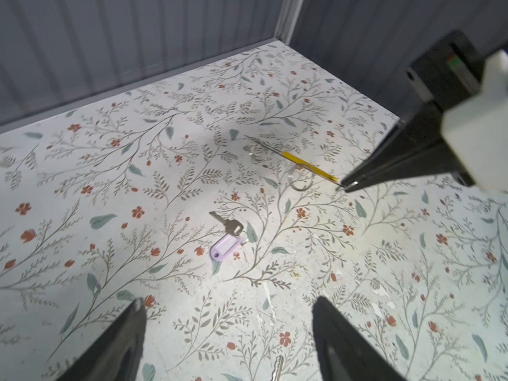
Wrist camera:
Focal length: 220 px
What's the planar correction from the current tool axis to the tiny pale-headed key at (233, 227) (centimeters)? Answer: Go 1.1 cm to the right and 10.8 cm down.
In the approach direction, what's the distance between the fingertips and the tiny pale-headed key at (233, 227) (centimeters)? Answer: Around 19.7 cm to go.
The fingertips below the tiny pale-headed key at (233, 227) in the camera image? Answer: Yes.
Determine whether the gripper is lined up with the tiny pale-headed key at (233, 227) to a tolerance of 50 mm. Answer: no
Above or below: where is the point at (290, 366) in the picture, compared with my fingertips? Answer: In the picture, the point at (290, 366) is below the fingertips.
